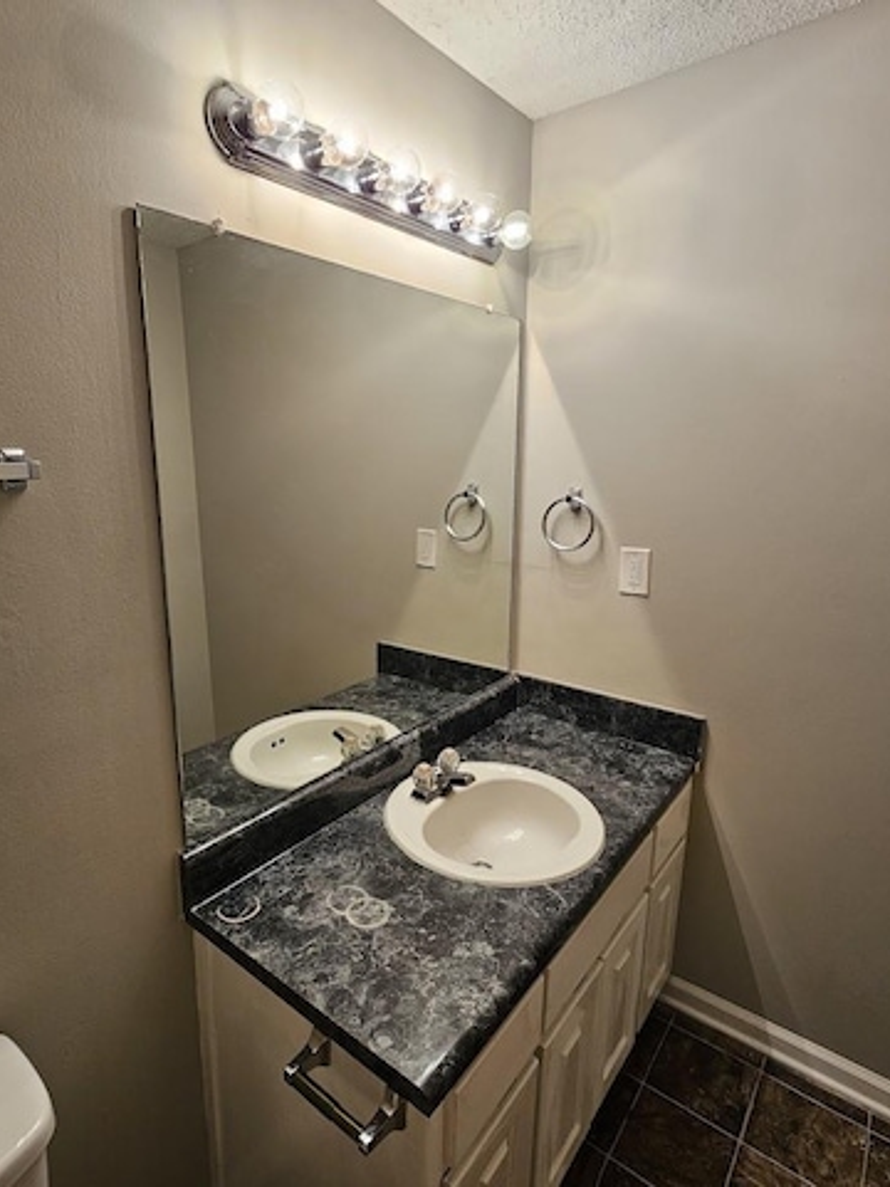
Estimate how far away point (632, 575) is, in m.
1.701
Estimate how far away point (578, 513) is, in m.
1.765
